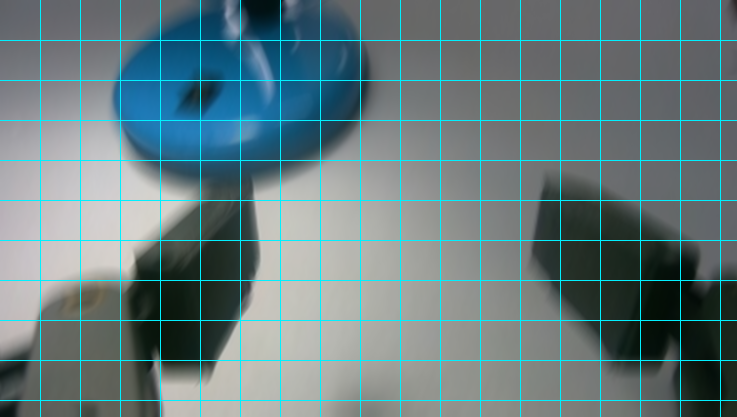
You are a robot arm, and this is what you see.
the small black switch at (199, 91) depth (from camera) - 18.6 centimeters.
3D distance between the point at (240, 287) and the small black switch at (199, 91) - 13.6 centimeters.
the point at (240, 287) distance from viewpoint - 8.7 centimeters.
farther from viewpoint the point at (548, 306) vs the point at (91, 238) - The point at (91, 238).
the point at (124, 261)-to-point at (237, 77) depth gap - 2.8 centimeters.
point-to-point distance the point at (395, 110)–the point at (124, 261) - 14.9 centimeters.
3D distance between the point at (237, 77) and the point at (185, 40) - 5.2 centimeters.
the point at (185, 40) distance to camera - 21.4 centimeters.
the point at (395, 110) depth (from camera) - 20.5 centimeters.
